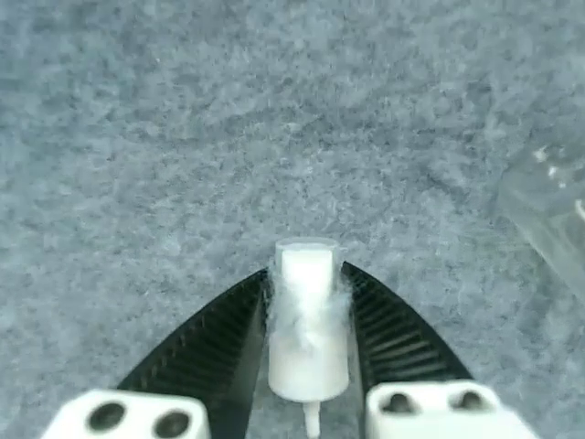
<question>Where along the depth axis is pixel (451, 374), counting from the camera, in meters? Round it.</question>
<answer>0.08 meters.</answer>
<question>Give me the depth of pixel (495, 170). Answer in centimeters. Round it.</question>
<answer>Approximately 13 centimeters.</answer>
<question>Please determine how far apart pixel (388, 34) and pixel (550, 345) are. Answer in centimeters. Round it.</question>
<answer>~12 centimeters</answer>
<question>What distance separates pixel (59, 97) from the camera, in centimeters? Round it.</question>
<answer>It's about 13 centimeters away.</answer>
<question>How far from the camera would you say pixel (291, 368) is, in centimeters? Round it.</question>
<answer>12 centimeters.</answer>
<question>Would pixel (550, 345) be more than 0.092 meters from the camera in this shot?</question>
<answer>yes</answer>
